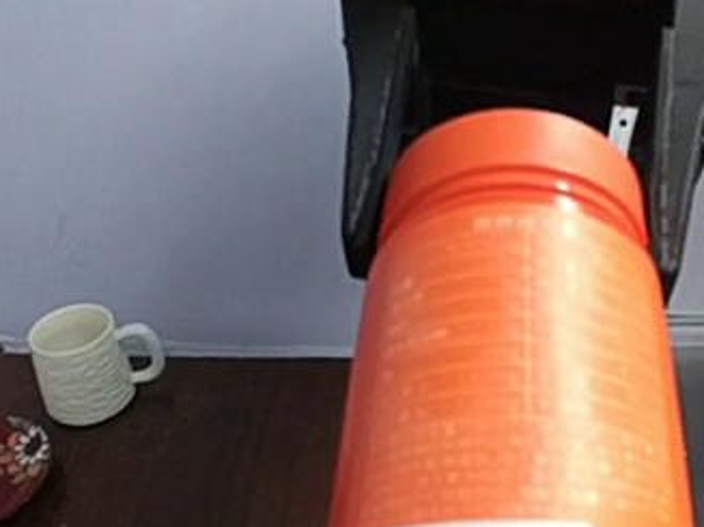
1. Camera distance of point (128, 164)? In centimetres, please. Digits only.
75.1
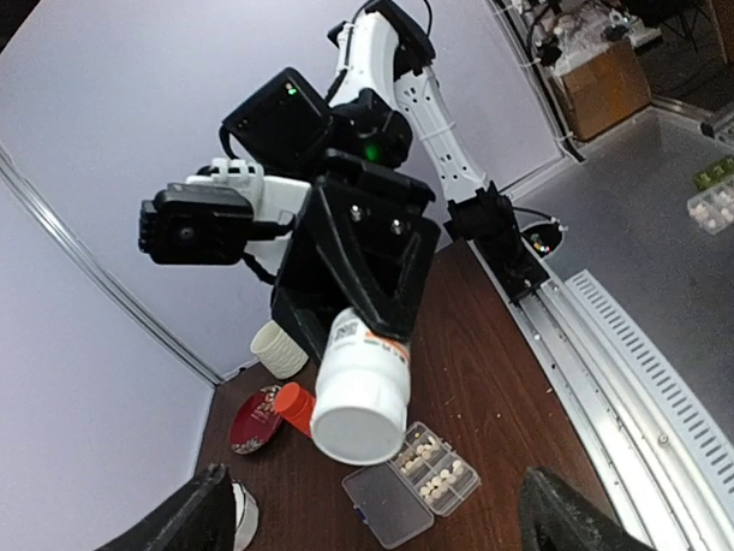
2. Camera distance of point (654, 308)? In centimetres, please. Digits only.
40.8
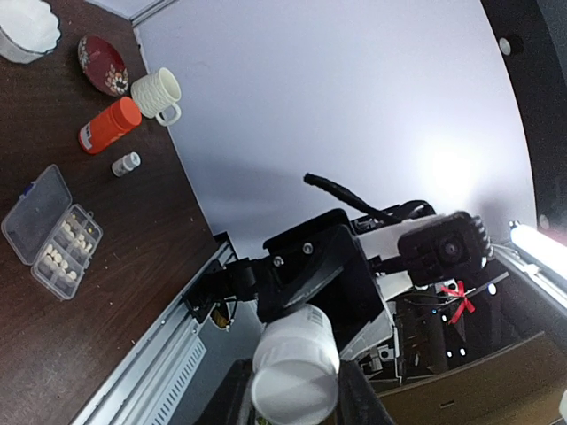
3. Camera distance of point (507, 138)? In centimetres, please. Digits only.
67.8
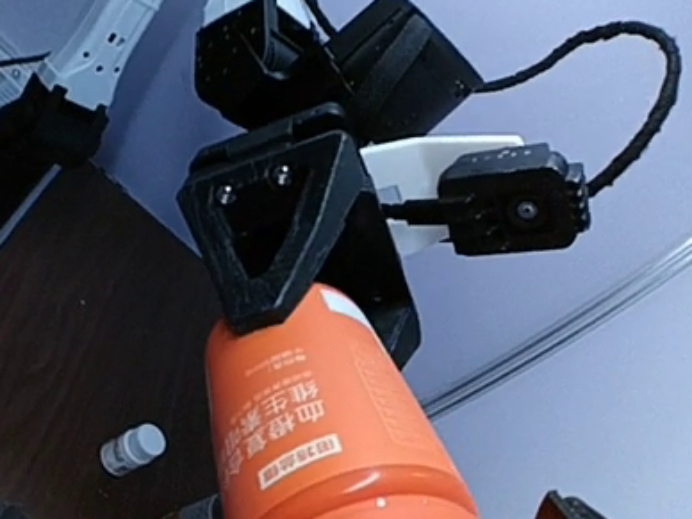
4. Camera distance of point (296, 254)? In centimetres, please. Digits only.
16.7
